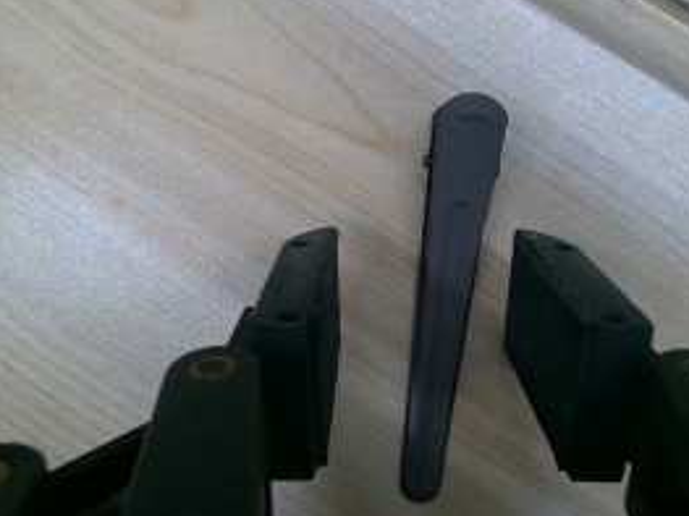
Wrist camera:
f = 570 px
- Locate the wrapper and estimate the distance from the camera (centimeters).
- I don't see the wrapper anywhere in the frame.
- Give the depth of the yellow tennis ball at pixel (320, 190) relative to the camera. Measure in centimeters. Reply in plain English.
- I can't see the yellow tennis ball here.
